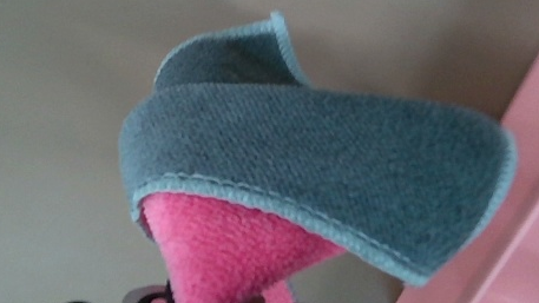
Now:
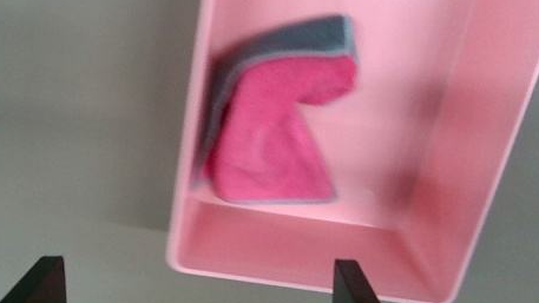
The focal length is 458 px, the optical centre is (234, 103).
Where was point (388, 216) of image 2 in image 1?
out of view
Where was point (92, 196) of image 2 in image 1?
[310, 288]
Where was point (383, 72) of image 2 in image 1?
out of view
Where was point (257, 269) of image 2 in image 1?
out of view
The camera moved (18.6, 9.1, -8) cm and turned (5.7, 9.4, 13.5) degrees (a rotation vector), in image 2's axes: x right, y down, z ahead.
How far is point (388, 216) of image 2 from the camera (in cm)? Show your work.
In image 1: out of view, so can't triangulate
Depth by eye ≈ 45.5 cm
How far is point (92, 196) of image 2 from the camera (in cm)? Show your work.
In image 1: (310, 288)
Lens distortion: small
Corrected for the turn = (310, 288) rotated by (-5.7, -9.4, -13.5) degrees = (284, 323)
Disparity in x = 284 - 92 = 192 px
Pixels from centre = 284 - 234 = 50 px
Depth = (focal length × move right - pixels from centre × move ahead) / disparity = (458 × 18.6 - 50 × (-8)) / 192 = (8518.8 - (-400)) / 192 = 8918.8 / 192 = 46.5 cm
